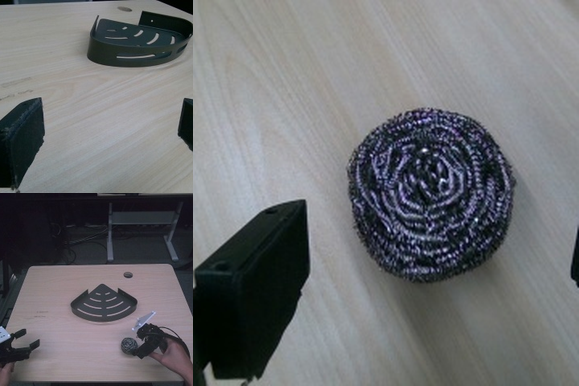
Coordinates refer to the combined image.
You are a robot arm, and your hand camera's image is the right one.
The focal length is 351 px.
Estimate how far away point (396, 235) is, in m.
0.112
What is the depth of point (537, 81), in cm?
15.7
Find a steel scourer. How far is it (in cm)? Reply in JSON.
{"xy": [431, 191], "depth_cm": 11.3}
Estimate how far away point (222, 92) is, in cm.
16.6
